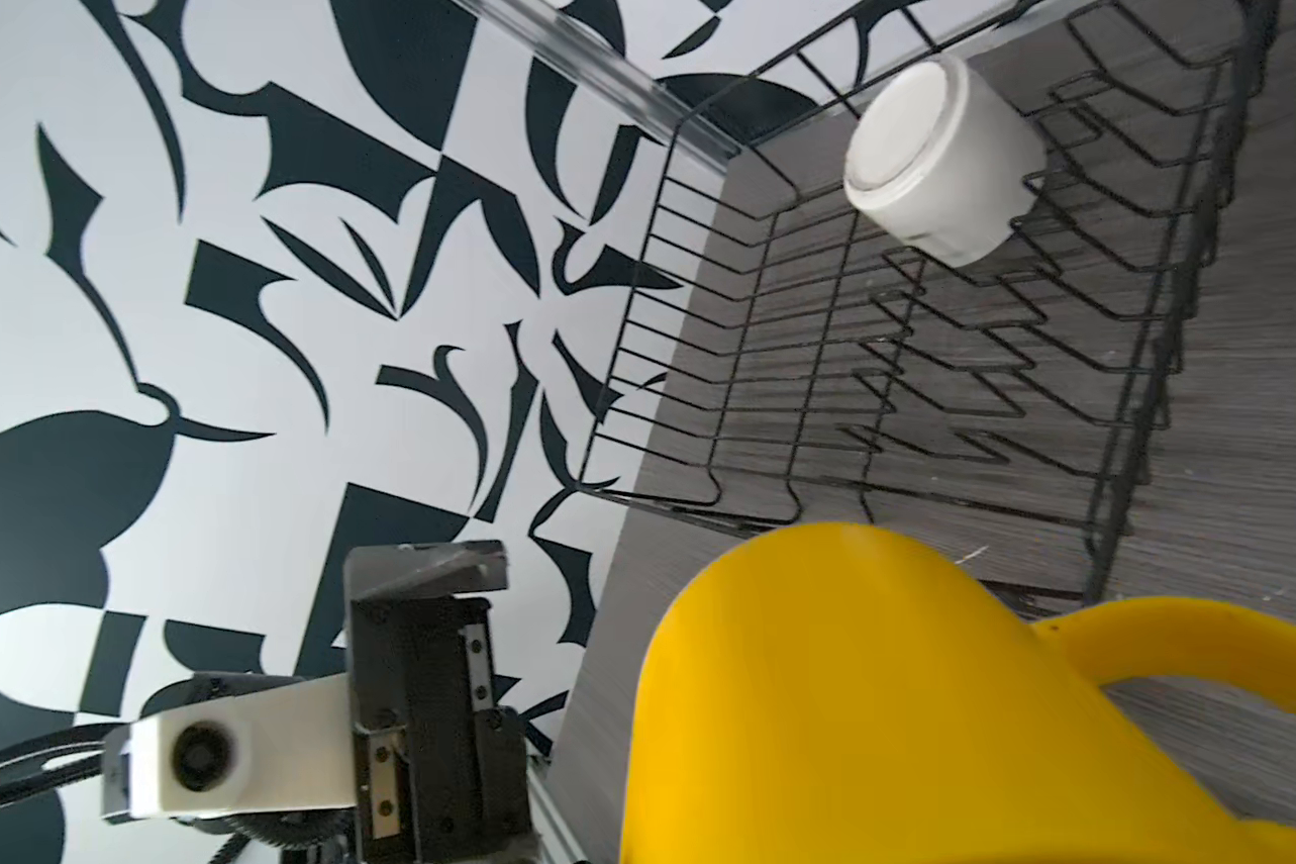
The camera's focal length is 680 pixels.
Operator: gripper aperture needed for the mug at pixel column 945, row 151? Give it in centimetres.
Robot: 10.4 centimetres
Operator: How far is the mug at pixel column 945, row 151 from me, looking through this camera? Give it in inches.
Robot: 14.0 inches
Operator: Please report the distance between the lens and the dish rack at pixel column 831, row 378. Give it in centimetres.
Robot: 53.4 centimetres
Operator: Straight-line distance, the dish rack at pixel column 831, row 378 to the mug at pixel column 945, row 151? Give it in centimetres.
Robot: 19.5 centimetres
